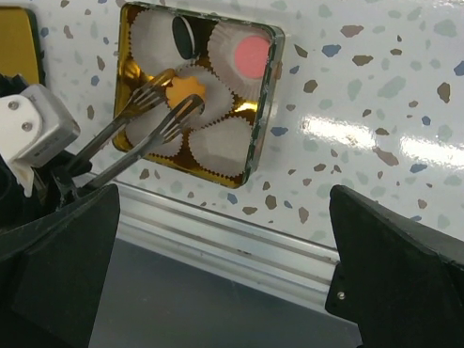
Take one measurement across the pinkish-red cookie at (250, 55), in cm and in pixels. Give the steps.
Actual span ≈ 4.4 cm
Endpoints: (245, 75), (257, 35)
Span in pixels = √((257 - 245)² + (75 - 35)²) = 42 px
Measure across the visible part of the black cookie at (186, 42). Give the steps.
Actual span ≈ 4.6 cm
Endpoints: (175, 18), (193, 57)
Span in pixels = √((193 - 175)² + (57 - 18)²) = 43 px
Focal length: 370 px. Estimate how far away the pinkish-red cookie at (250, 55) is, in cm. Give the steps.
Depth = focal length × actual span / span in pixels = 370 × 4.4 / 42 = 38.8 cm
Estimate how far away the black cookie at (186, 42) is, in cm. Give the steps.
Depth = focal length × actual span / span in pixels = 370 × 4.6 / 43 = 39.6 cm
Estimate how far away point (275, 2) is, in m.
0.38
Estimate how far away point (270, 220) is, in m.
0.45
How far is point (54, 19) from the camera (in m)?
0.49
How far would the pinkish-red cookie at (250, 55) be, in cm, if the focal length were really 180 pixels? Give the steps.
Depth = focal length × actual span / span in pixels = 180 × 4.4 / 42 = 18.9 cm
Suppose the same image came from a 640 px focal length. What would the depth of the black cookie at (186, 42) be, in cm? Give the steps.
Depth = focal length × actual span / span in pixels = 640 × 4.6 / 43 = 68.5 cm
